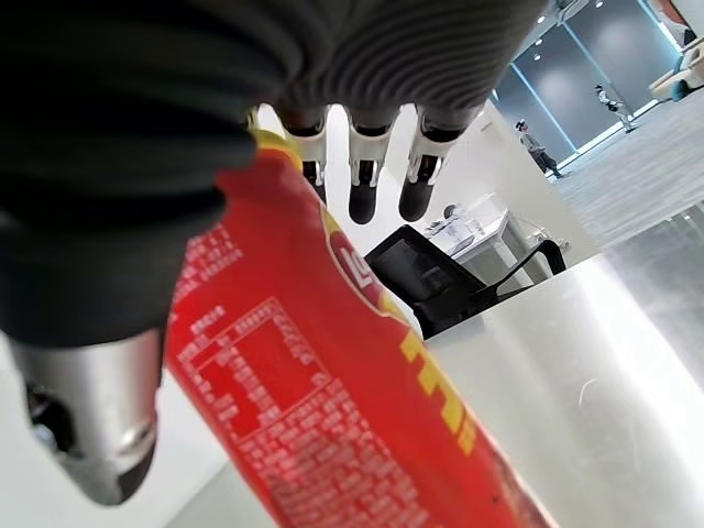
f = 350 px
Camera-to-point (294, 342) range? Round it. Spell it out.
nine centimetres

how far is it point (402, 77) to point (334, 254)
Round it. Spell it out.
four centimetres

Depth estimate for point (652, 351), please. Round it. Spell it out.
twenty-three centimetres

